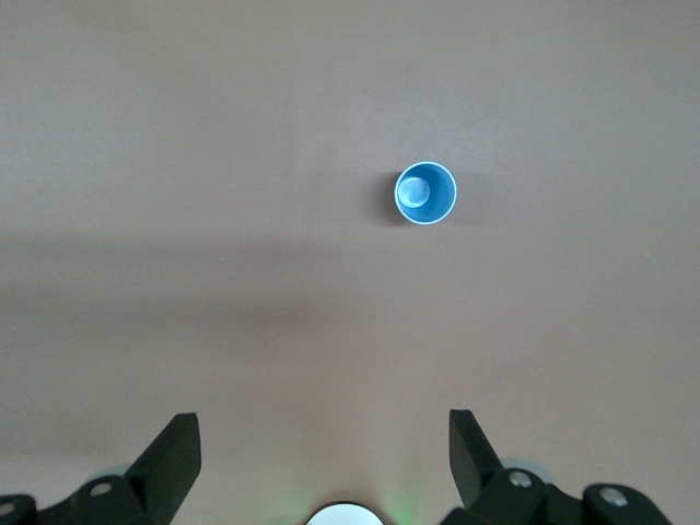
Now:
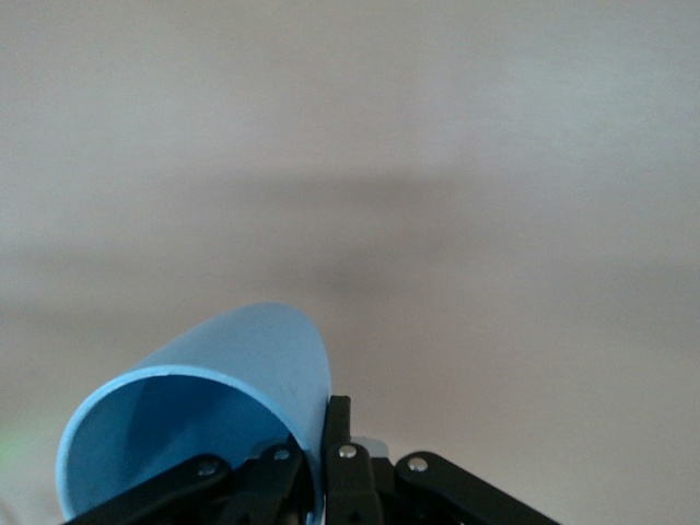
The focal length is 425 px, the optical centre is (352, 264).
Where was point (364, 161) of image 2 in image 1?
[271, 155]
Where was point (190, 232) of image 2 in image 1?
[134, 209]
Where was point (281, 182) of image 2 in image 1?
[211, 170]
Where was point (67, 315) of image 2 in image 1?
[2, 289]
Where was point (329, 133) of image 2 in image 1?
[247, 137]
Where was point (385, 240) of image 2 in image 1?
[287, 209]
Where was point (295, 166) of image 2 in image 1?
[222, 159]
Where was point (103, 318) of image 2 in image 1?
[42, 288]
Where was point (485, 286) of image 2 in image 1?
[353, 237]
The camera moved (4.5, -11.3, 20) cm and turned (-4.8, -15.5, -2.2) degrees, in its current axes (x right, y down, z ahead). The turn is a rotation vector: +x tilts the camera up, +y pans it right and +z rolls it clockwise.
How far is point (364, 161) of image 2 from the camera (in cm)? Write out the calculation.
In image 1: (271, 155)
Lens distortion: small
Without the rotation = (271, 155) rotated by (4.8, 15.5, 2.2) degrees = (391, 117)
Parallax in y = 117 - 161 = -44 px
Pixels from centre = 117 - 264 = -147 px
Depth = (focal length · move down - pixels from centre · move ahead) / parallax = (425 · (-11.3) - (-147) · 20) / (-44) = (-4802.5 - (-2940)) / (-44) = -1862.5 / (-44) = 42.3 cm
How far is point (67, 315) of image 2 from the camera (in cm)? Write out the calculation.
In image 1: (2, 289)
Lens distortion: small
Without the rotation = (2, 289) rotated by (4.8, 15.5, 2.2) degrees = (163, 243)
Parallax in x = 163 - 67 = 96 px
Pixels from centre = 163 - 352 = -189 px
Depth = (focal length · move right - pixels from centre · move ahead) / parallax = (425 · 4.5 - (-189) · 20) / 96 = (1912.5 - (-3780)) / 96 = 5692.5 / 96 = 59.3 cm
